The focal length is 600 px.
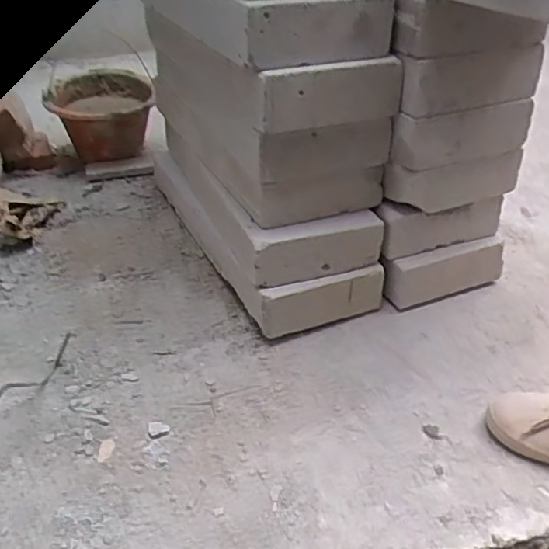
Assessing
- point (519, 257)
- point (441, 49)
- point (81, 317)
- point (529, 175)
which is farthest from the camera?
point (529, 175)

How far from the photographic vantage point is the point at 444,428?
773mm

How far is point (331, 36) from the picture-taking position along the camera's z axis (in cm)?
75.5

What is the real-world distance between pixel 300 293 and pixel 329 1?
39.4 cm

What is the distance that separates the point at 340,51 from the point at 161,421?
53.4cm

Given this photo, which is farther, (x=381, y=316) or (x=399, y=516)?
(x=381, y=316)

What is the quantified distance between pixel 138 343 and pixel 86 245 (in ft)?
1.15

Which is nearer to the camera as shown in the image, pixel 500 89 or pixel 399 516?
pixel 399 516

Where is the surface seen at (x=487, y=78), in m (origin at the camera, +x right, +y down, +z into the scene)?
(0.286, -0.264, 0.814)

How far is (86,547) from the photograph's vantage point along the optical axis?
661 mm

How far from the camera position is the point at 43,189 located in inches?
58.28

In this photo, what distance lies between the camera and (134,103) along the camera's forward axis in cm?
160.5

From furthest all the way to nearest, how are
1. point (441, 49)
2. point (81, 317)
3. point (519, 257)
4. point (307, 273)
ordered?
point (519, 257), point (81, 317), point (307, 273), point (441, 49)

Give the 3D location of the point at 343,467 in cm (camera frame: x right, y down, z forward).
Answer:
(8.4, 23.4, 73.1)

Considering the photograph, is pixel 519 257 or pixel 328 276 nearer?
pixel 328 276

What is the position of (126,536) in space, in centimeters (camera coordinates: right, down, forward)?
(-16.4, 29.2, 67.0)

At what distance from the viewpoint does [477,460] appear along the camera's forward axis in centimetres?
74.0

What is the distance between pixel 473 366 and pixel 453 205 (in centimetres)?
24.5

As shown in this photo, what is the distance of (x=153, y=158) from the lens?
4.836 ft

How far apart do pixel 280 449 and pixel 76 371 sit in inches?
13.12

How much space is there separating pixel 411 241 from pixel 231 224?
11.10 inches

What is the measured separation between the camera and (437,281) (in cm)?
98.9

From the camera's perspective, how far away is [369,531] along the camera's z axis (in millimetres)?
665
